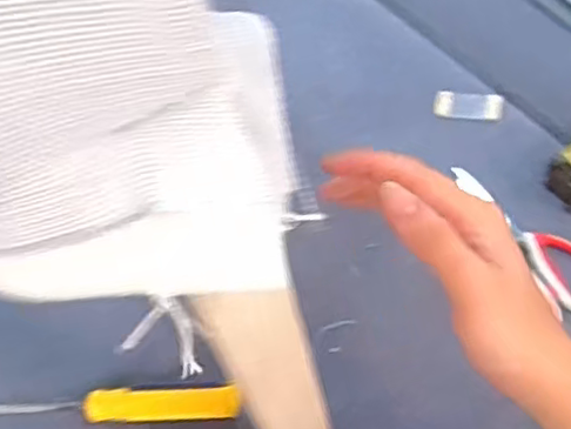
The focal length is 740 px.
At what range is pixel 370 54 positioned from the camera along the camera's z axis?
803 mm

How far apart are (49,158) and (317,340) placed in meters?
0.418

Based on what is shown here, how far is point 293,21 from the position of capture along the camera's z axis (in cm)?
84.5

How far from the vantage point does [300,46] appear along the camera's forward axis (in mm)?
815

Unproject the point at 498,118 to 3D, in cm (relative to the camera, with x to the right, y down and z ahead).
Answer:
(21.1, -9.5, 72.8)

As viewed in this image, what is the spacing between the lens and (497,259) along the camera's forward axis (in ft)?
1.208

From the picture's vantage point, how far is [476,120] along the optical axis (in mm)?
732

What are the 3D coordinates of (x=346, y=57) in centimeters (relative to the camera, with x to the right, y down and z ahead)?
(6.7, -16.1, 80.1)

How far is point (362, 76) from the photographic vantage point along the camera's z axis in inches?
30.81

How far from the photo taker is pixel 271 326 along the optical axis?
12.73 inches

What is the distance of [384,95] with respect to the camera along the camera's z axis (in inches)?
30.11

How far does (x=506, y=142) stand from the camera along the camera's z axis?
0.710 metres

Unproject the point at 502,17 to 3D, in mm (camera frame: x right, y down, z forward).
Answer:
(233, -208, 800)
